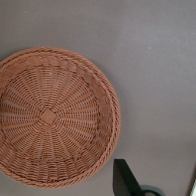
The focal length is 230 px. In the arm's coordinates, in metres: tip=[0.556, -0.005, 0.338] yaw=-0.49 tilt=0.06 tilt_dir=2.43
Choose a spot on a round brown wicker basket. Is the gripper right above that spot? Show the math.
Round brown wicker basket: pixel (47, 117)
Going straight down, the gripper lands at: (66, 90)
Gap right in the image ≈ -0.042 m
Gap up in the image ≈ -0.059 m
Image right, in the arm's axes = (cos(yaw), sin(yaw)) = (cos(-0.49), sin(-0.49)) = (0.882, -0.471)
Image up, in the arm's axes = (-sin(yaw), cos(yaw)) = (0.471, 0.882)
Move = gap right * image right + gap up * image up = -0.042 * (0.882, -0.471) + (-0.059) * (0.471, 0.882) = (-0.065, -0.032) m
Target = tip + move = (0.556, -0.005) + (-0.065, -0.032) = (0.491, -0.037) m
Distance to move = sqrt((-0.065)^2 + (-0.032)^2) = 0.072 m
Lined up (within 0.02 m)? 0.072 >= 0.02, so no
